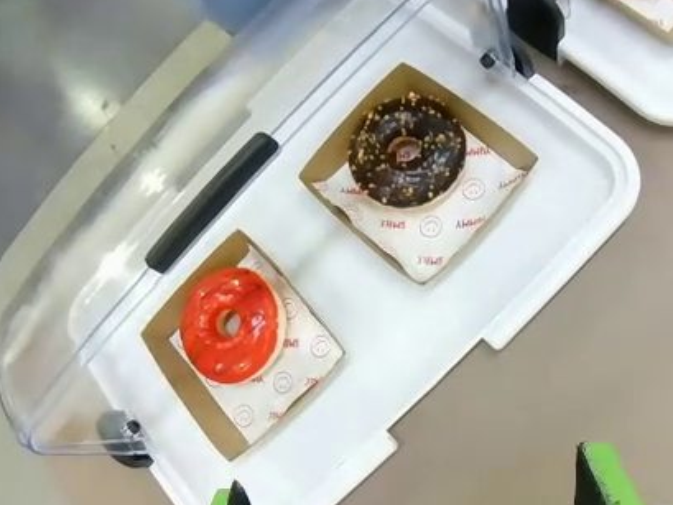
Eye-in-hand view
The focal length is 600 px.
So how far away from us is the cardboard box @ [402, 79] in this picture in mm? approx. 466 mm
Would a 44 mm slot accommodate the chocolate donut @ [410, 143] widthwise? nope
distance camera the red donut @ [234, 313]
In mm, please. approx. 478 mm
